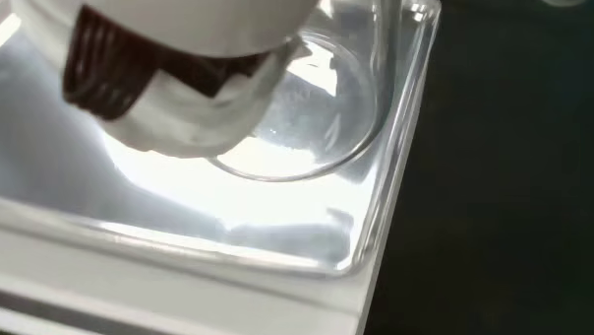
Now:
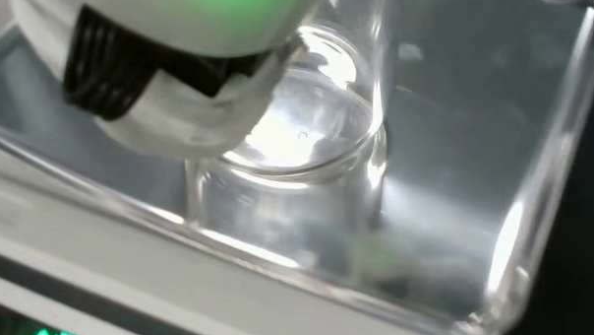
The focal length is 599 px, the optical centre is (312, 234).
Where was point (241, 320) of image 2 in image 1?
[158, 308]
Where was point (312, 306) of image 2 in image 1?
[216, 291]
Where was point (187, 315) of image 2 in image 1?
[113, 309]
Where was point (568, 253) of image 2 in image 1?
[435, 232]
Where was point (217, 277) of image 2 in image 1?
[136, 276]
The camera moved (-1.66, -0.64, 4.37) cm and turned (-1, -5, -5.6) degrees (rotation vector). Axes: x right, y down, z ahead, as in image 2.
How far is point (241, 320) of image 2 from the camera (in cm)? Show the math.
Same point in image 1: (158, 308)
Lens distortion: small
Without the rotation = (158, 308) rotated by (1, 5, 5.6) degrees = (207, 284)
Shift in y = 284 - 320 = -36 px
Pixels from centre = 284 - 234 = 50 px
Depth = (focal length × move down - pixels from centre × move ahead) / shift = (599 × (-0.64) - 50 × 4.37) / (-36) = (-383.36 - 218.5) / (-36) = -601.86 / (-36) = 16.7 cm
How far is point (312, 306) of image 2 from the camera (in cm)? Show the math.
Same point in image 1: (216, 291)
Lens distortion: small
Without the rotation = (216, 291) rotated by (1, 5, 5.6) degrees = (265, 273)
Shift in x = 265 - 312 = -47 px
Pixels from centre = 265 - 312 = -47 px
Depth = (focal length × move right - pixels from centre × move ahead) / shift = (599 × (-1.66) - (-47) × 4.37) / (-47) = (-994.34 - (-205.39)) / (-47) = -788.95 / (-47) = 16.8 cm
